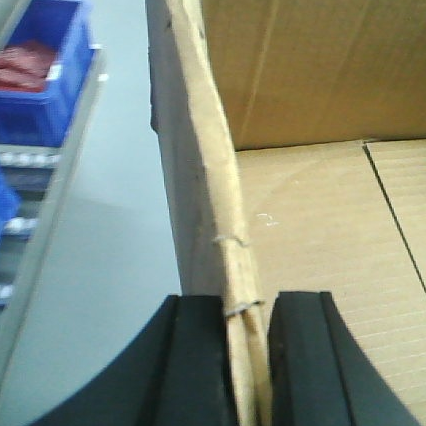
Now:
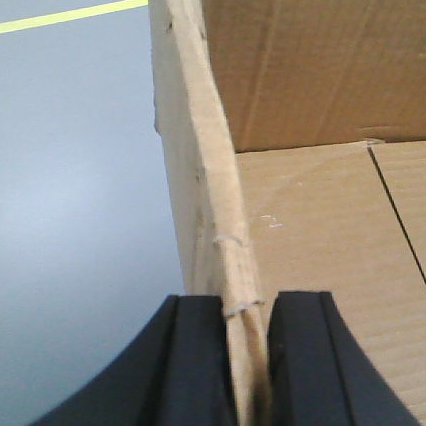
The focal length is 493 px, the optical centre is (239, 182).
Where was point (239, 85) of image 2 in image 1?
[236, 84]
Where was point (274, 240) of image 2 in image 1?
[271, 239]
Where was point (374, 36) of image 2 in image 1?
[371, 35]
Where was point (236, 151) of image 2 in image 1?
[235, 150]
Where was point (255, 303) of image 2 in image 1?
moved
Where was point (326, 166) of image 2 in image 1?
[323, 165]
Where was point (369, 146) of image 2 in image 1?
[365, 144]
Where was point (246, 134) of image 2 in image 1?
[242, 132]
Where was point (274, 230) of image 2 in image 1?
[271, 229]
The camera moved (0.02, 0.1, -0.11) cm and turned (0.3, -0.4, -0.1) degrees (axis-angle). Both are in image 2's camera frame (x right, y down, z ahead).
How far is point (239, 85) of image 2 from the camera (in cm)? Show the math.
Match in image 1: (236, 84)
Lens distortion: small
Without the rotation = (236, 84) rotated by (-0.3, 0.4, 0.1) degrees = (240, 87)
Disparity in y = 87 - 85 = 2 px, too small to triangulate
Estimated depth ≈ 29.4 cm
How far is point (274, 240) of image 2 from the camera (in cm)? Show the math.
Match in image 1: (271, 239)
Lens distortion: small
Without the rotation = (271, 239) rotated by (-0.3, 0.4, 0.1) degrees = (274, 242)
Disparity in y = 242 - 240 = 2 px, too small to triangulate
Estimated depth ≈ 31.8 cm
